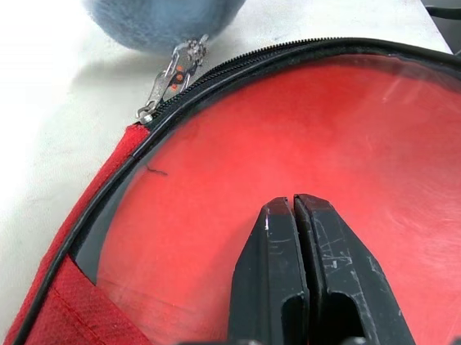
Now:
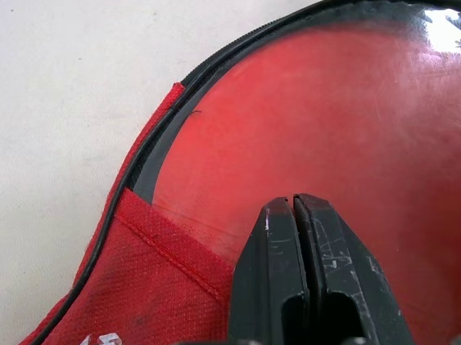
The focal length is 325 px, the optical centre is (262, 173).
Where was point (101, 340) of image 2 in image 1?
out of view
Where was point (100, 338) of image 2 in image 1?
out of view
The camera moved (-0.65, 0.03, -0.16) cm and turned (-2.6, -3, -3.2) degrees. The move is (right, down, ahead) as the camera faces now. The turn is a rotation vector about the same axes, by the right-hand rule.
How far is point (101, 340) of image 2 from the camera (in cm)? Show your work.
In image 1: out of view, so can't triangulate
Depth by eye ≈ 9.0 cm
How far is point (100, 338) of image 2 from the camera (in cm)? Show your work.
In image 1: out of view, so can't triangulate
Depth by eye ≈ 9.1 cm
